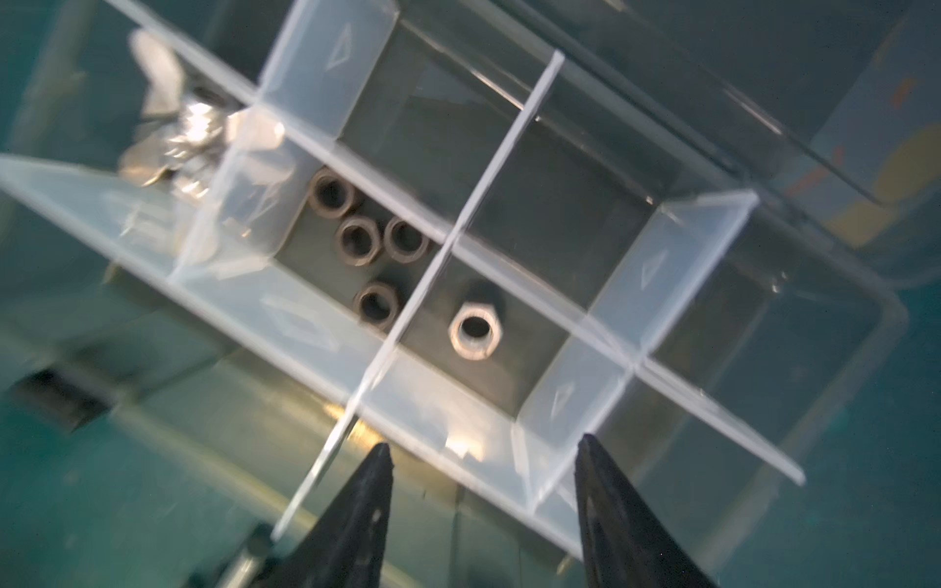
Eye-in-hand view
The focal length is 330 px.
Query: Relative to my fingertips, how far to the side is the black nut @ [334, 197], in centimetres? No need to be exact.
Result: 6 cm left
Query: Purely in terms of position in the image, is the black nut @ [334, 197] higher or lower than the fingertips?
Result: higher
